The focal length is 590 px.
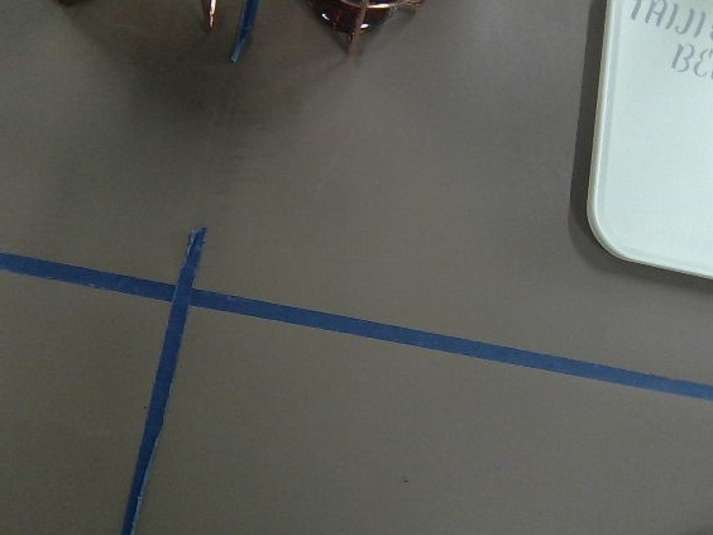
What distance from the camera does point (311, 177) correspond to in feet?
1.183

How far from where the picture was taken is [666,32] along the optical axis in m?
0.413

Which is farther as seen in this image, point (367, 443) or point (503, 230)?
point (503, 230)

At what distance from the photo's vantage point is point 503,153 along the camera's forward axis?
1.253 ft

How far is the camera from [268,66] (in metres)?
0.366

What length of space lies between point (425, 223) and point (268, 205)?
9.7 cm

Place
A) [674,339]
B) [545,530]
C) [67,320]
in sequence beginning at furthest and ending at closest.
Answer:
[674,339]
[545,530]
[67,320]

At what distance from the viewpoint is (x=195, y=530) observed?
32.4cm

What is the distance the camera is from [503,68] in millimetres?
390

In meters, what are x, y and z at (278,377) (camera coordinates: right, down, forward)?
(-0.045, 0.063, 0.342)

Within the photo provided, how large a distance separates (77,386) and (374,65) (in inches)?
10.23

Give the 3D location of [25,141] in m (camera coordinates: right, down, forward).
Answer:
(-0.189, -0.072, 0.339)

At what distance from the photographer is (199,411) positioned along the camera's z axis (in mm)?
333

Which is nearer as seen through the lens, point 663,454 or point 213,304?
point 213,304

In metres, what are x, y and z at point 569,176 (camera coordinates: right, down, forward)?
(0.141, -0.061, 0.387)

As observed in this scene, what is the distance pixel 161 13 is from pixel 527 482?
0.362 meters

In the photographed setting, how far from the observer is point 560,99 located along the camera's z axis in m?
0.394

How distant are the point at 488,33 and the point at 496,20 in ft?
0.037

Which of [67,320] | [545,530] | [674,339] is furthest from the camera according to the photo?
[674,339]

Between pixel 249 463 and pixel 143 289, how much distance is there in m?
0.115

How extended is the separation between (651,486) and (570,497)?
2.19 inches

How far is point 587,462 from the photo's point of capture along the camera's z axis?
0.362 meters

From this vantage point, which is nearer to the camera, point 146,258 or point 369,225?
point 146,258
